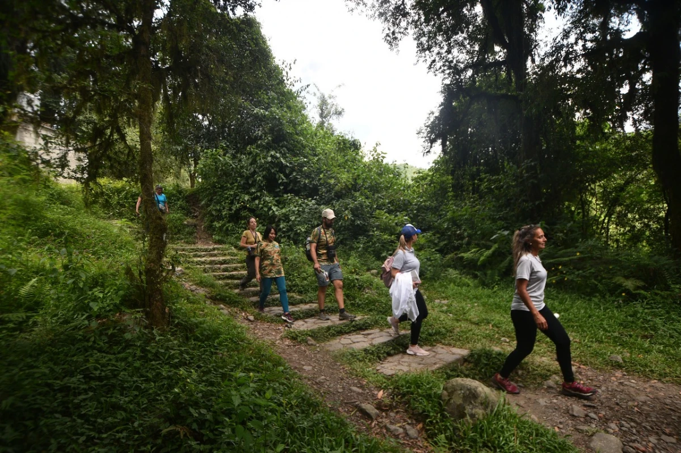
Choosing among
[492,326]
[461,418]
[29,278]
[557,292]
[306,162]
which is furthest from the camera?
[306,162]

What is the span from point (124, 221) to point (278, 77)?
33.8 feet

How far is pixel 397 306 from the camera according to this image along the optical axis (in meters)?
5.14

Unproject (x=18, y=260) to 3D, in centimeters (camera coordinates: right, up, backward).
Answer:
(-395, -42, -457)

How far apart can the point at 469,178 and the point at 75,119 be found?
12.1 meters

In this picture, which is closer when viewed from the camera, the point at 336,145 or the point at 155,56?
the point at 155,56

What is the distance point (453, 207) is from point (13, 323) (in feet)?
37.6

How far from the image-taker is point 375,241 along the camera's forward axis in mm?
11586

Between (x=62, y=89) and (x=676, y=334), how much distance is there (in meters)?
8.66

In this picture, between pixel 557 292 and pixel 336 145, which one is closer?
pixel 557 292

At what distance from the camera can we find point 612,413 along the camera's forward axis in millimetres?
3998

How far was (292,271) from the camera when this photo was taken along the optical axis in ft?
29.7

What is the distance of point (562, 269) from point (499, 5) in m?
7.50

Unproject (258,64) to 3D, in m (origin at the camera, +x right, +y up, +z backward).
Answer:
(-1.75, 3.44, -7.94)

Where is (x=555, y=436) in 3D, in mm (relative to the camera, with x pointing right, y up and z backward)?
(1991, -1951, -3455)

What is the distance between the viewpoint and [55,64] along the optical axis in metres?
3.35

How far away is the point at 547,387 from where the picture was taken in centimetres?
454

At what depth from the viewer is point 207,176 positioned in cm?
1402

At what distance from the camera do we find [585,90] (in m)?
8.39

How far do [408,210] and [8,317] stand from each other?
11.6 meters

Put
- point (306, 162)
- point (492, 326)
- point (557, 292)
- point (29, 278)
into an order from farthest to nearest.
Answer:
1. point (306, 162)
2. point (557, 292)
3. point (492, 326)
4. point (29, 278)

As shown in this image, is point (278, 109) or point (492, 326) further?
point (278, 109)

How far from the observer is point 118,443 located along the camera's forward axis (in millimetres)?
2619
